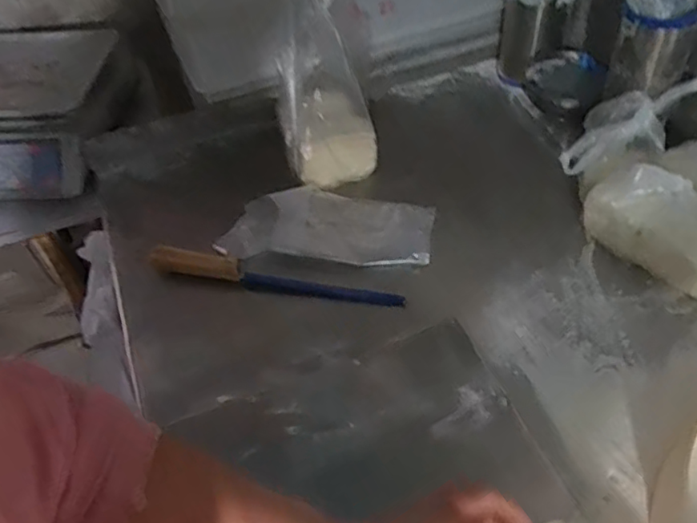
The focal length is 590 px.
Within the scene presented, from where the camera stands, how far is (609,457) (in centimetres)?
55.9

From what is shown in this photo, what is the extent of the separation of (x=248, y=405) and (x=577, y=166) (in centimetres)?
50.7

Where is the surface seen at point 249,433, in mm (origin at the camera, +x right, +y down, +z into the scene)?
(-100, 174, 589)

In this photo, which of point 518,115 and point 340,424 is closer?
point 340,424

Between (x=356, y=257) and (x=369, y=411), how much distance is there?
0.214 meters

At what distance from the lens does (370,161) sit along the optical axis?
0.858 metres

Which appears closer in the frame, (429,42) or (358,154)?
(358,154)

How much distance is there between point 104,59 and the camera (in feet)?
3.483

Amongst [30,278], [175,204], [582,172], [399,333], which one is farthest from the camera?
[30,278]

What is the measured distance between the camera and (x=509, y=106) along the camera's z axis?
38.90 inches

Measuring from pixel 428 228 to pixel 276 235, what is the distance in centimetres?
19.6

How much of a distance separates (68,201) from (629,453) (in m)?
0.813

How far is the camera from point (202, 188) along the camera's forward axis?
0.962m

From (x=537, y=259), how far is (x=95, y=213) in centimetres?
66.7

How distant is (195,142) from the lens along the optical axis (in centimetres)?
95.7

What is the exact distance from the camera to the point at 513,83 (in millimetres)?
1024

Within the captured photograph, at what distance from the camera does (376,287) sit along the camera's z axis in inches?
28.10

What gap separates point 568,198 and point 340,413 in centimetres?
46.0

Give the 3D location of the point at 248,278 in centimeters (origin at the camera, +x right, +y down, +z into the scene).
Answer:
(-12.4, 2.2, 73.7)

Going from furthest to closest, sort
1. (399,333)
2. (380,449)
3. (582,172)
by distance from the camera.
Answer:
1. (582,172)
2. (399,333)
3. (380,449)

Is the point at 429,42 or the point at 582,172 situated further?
the point at 429,42

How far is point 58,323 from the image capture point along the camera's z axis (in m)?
1.767

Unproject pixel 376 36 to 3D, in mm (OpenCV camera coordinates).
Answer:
(46, -362, 974)
